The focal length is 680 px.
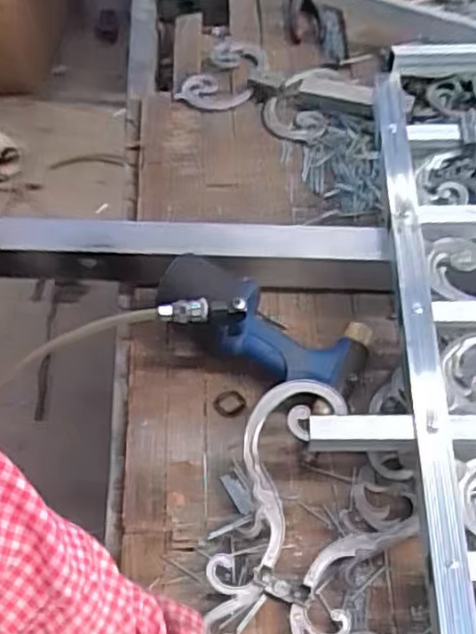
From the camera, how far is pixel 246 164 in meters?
1.003

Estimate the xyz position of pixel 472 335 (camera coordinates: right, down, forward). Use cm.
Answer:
(24.0, 2.5, 70.4)

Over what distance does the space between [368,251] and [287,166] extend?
0.229 m

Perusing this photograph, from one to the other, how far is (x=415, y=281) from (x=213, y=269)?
0.226 meters

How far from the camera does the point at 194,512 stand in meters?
0.680

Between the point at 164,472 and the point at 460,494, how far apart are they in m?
0.307

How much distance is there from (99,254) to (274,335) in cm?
23.4

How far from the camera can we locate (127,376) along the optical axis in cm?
79.8

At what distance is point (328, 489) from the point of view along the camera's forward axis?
68.6 cm

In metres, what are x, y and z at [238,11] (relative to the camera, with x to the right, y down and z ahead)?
(0.002, -0.472, 1.252)

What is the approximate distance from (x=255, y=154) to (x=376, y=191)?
0.184 m

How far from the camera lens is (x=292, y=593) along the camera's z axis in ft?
2.005

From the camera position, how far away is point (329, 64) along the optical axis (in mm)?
1135

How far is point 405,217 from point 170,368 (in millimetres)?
310

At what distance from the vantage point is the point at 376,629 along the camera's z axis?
1.940 ft

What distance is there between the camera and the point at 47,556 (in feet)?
1.177

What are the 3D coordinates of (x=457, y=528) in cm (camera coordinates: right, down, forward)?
(19.2, 18.6, 56.3)

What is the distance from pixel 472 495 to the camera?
0.594m
